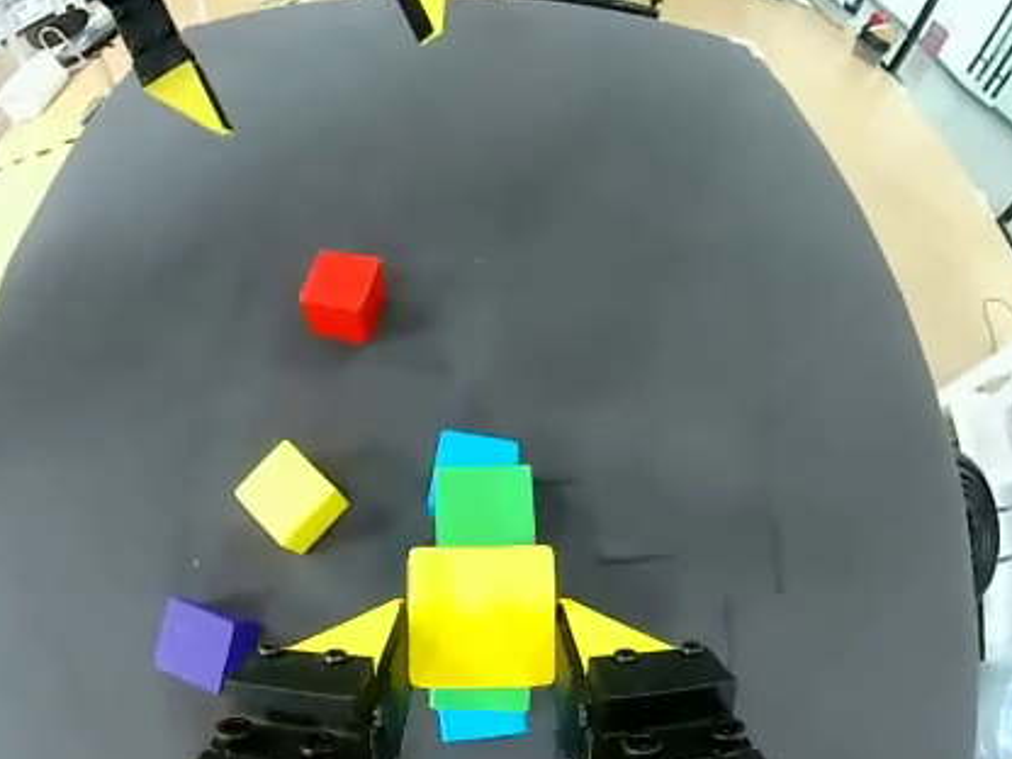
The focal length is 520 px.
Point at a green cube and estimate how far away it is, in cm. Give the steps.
Pixel: (480, 507)
Edges: (436, 506), (533, 506)
Span in the image = 533 - 436 = 97 px
Real span: about 3.0 cm
Depth = focal length * real span / span in the image = 520 * 3.0 / 97 = 16.1 cm
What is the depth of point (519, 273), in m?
0.26
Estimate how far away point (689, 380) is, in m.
0.25
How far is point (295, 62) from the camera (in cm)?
33.0
